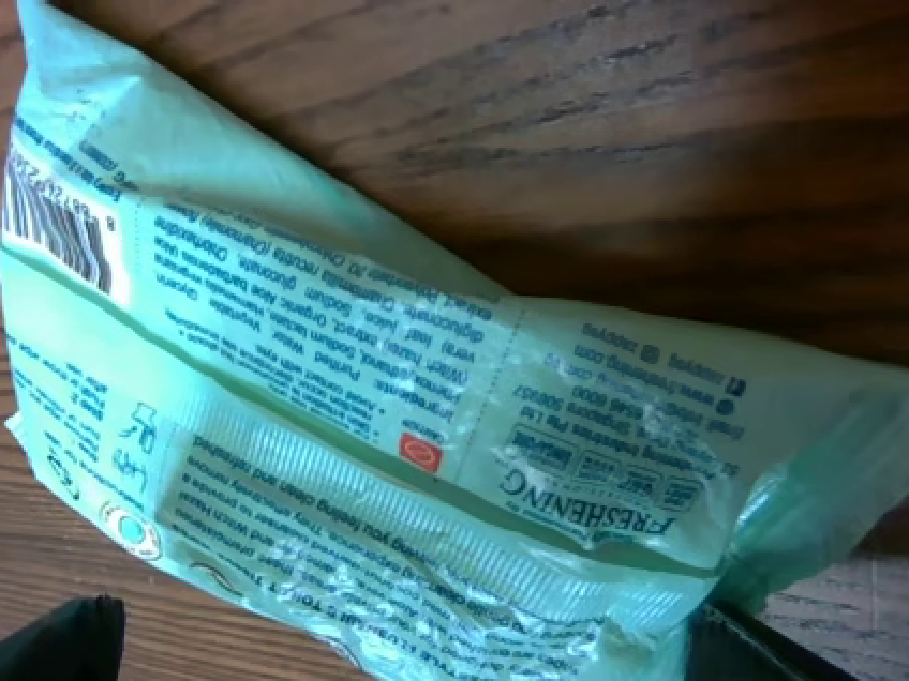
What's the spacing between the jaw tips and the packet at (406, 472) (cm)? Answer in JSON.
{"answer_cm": 2.5}
